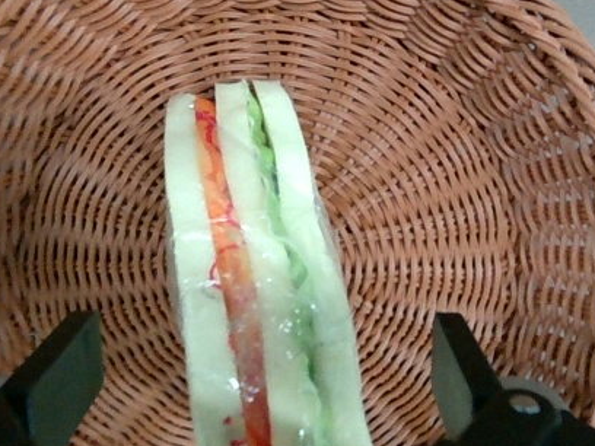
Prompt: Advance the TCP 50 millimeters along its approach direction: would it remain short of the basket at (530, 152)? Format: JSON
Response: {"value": true}

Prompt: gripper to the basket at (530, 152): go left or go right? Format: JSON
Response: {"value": "right"}

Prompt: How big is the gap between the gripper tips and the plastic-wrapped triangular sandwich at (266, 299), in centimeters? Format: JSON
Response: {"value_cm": 0.8}

